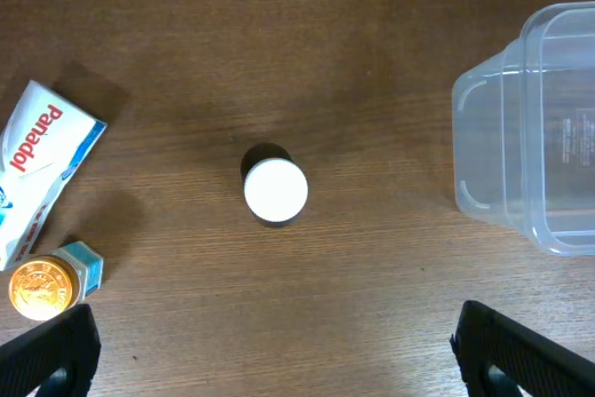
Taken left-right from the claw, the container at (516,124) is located 13.1 centimeters to the right.
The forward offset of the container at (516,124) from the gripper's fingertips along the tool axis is 13.0 centimeters.
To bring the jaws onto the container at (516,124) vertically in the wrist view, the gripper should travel 1.6 centimeters up.
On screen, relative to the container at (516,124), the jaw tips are lower.
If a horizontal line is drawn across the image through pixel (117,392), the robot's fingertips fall above it.
